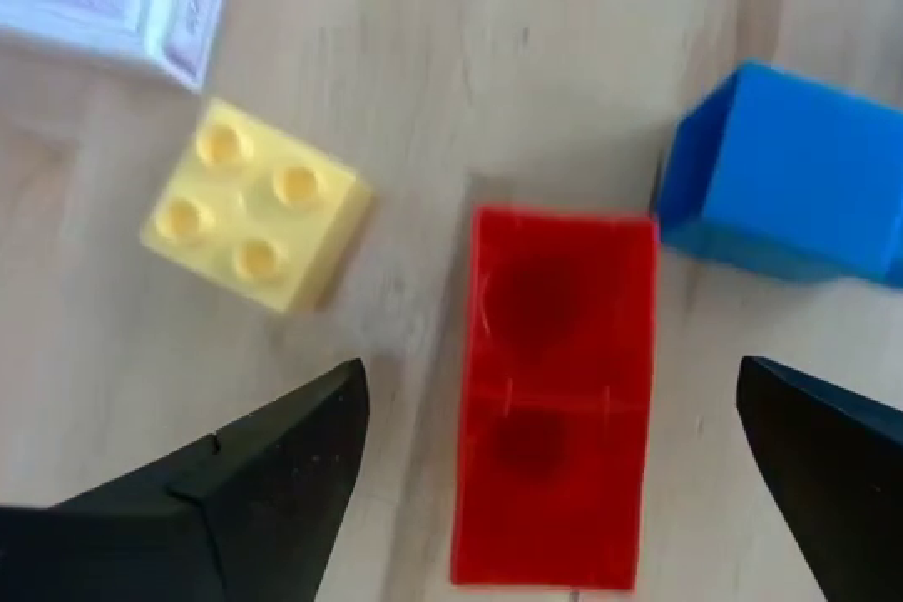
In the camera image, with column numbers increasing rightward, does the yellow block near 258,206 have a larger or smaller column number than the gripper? Smaller
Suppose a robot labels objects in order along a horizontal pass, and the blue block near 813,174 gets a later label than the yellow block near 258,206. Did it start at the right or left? Left
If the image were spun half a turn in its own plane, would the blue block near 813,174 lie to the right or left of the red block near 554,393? Left
